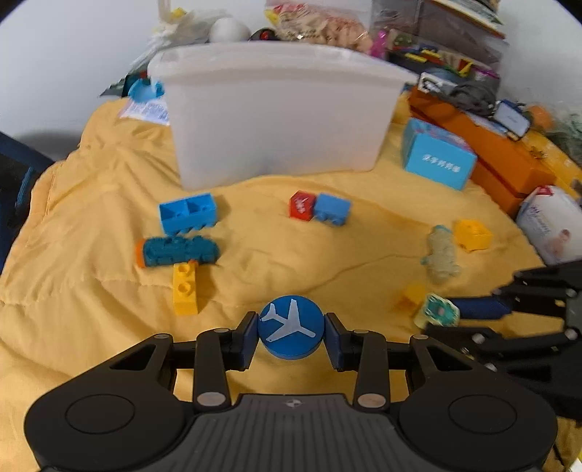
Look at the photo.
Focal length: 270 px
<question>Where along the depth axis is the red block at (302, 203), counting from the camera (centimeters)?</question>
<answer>about 23.3 cm</answer>
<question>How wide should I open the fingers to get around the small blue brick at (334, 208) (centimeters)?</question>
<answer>about 3.1 cm</answer>
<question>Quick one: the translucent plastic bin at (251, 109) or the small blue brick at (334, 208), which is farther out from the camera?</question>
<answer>the small blue brick</answer>
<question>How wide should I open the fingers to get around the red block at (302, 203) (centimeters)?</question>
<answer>about 2.2 cm</answer>
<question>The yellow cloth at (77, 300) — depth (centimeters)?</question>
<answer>about 15.2 cm</answer>
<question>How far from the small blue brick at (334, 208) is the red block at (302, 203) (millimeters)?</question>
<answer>about 29 mm</answer>
